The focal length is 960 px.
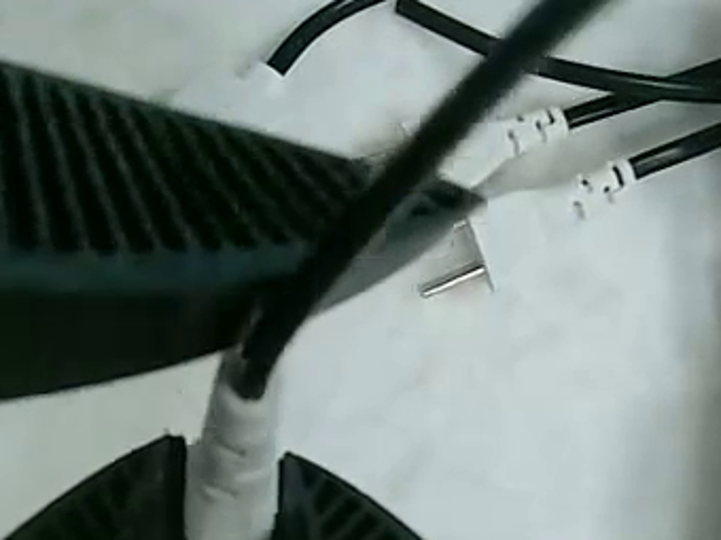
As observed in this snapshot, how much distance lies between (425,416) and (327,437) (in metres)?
0.02

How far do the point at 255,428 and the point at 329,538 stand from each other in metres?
0.02

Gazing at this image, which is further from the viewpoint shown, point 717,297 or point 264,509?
point 717,297

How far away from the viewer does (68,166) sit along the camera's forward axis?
0.327 feet

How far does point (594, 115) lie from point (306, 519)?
0.16 metres

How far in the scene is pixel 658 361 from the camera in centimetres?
23.4

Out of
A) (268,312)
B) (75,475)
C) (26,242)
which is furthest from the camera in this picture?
(75,475)

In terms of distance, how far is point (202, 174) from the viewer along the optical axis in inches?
4.38

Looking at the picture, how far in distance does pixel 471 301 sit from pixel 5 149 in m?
0.16

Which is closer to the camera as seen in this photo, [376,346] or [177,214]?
[177,214]

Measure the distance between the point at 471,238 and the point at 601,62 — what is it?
0.199ft

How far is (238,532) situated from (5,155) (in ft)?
0.18

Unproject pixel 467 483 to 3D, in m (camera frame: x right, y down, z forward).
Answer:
(0.025, 0.050, 0.225)

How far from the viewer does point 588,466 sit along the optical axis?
0.23 m

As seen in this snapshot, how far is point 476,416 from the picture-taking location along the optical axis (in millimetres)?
230

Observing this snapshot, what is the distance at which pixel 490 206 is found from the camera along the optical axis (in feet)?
0.76

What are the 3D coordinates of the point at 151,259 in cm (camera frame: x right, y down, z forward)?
(-2.1, -0.1, 9.8)

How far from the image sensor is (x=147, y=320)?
0.10 metres

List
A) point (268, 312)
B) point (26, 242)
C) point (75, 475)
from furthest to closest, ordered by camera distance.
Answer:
point (75, 475) > point (268, 312) > point (26, 242)

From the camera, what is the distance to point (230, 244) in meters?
0.11

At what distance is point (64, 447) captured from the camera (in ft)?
0.73

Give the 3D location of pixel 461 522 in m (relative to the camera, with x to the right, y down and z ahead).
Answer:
(0.023, 0.058, 0.222)

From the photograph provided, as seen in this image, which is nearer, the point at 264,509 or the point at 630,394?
the point at 264,509
